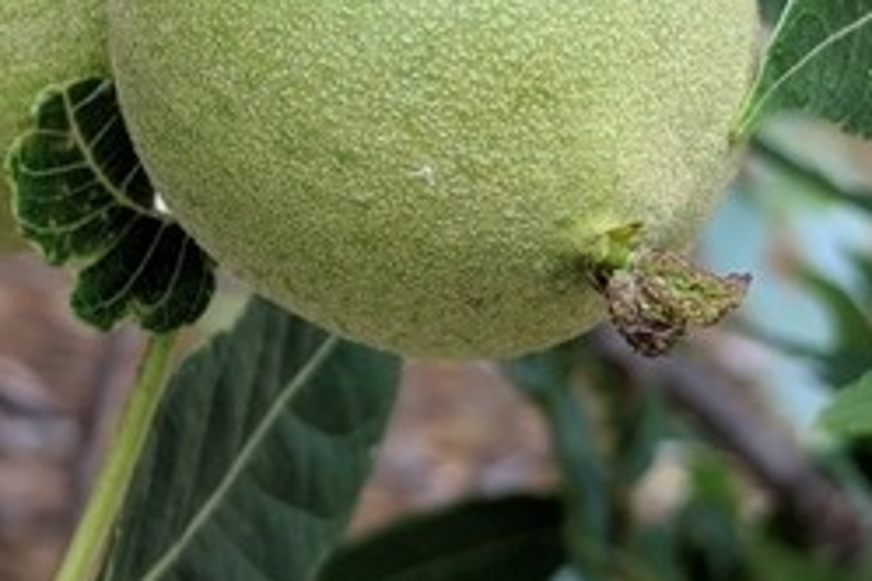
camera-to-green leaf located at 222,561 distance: 30.6 cm
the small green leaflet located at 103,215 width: 1.0 cm
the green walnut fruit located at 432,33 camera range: 23.3 cm
